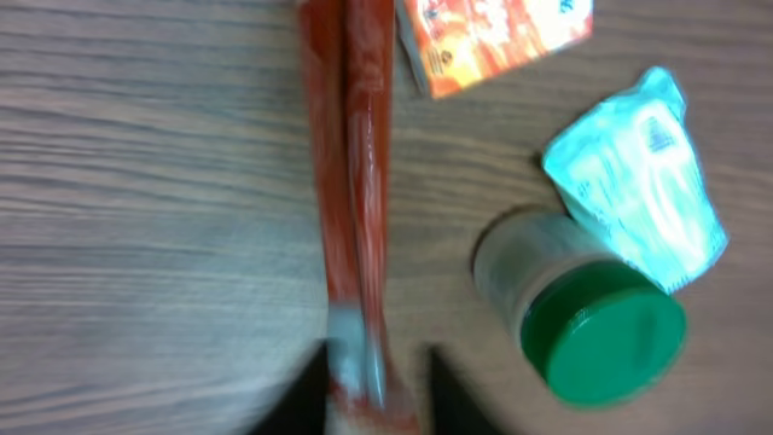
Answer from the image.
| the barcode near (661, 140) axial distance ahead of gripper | 13 cm. |
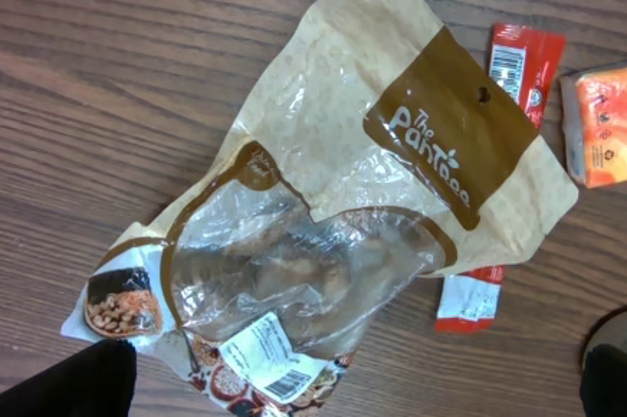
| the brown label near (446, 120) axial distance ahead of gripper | 12 cm. |
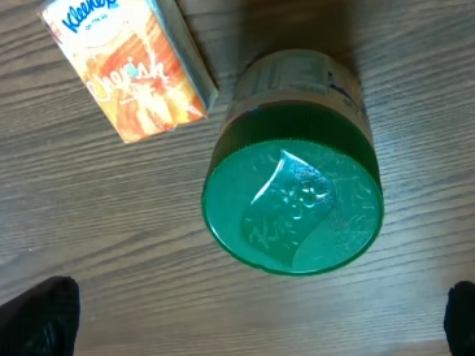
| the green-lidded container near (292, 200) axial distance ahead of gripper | 6 cm. |
